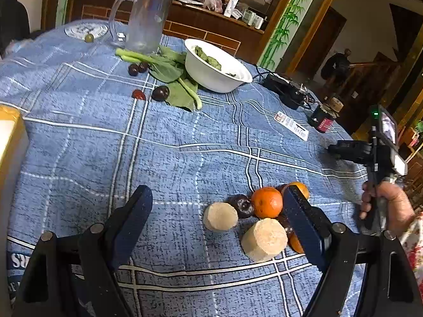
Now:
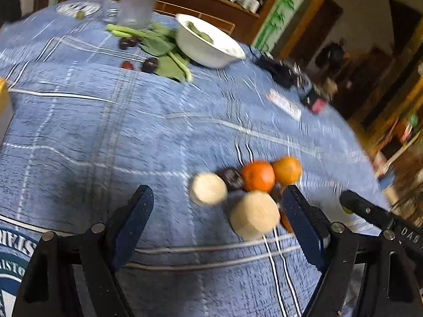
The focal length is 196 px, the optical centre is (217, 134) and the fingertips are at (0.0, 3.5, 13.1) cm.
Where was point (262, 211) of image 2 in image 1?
[271, 235]
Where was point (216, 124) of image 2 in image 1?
[226, 152]
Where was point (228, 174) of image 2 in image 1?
[238, 202]
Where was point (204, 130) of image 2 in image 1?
[216, 159]
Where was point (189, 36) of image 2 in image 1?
[197, 62]
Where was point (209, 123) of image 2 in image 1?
[220, 151]
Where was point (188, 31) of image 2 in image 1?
[196, 58]
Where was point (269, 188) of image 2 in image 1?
[277, 212]
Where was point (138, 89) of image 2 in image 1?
[150, 119]
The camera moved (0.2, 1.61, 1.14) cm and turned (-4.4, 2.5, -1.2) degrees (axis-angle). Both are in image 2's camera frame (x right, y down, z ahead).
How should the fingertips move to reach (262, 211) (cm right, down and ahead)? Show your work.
Match in image 1: (271, 235)
Lens distortion: too large to triangulate
Estimated depth ≈ 15.0 cm
Right of the camera ≈ 3.7 cm
Down from the camera ≈ 6.4 cm
From the fingertips = (right, down, depth) − fingertips = (3.7, 6.4, 15.0) − (0.0, 3.5, 13.1) = (3.7, 2.9, 1.9) cm
Between the fingers? no
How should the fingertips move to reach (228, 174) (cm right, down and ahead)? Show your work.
Match in image 1: (238, 202)
Lens distortion: too large to triangulate
Estimated depth ≈ 17.5 cm
Right of the camera ≈ 0.9 cm
Down from the camera ≈ 3.7 cm
From the fingertips = (right, down, depth) − fingertips = (0.9, 3.7, 17.5) − (0.0, 3.5, 13.1) = (0.9, 0.2, 4.4) cm
Between the fingers? no
